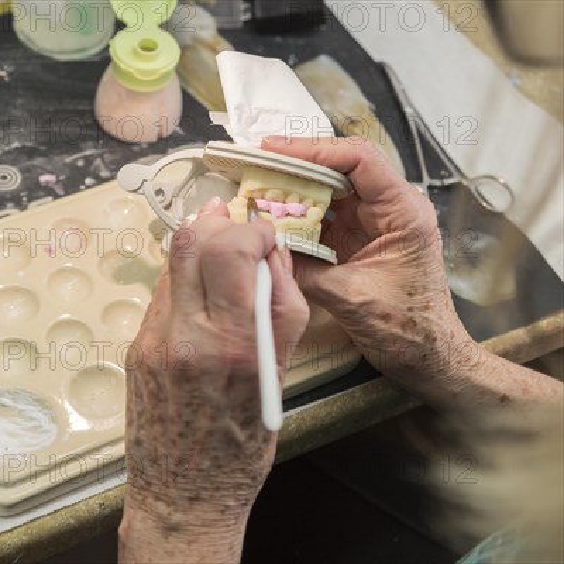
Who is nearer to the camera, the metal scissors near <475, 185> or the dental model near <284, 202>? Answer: That's the dental model.
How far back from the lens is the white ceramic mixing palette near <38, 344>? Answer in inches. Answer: 36.2in.
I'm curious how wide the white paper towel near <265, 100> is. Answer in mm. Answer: Maybe 52mm.
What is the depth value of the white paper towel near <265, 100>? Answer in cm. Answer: About 88.9cm.
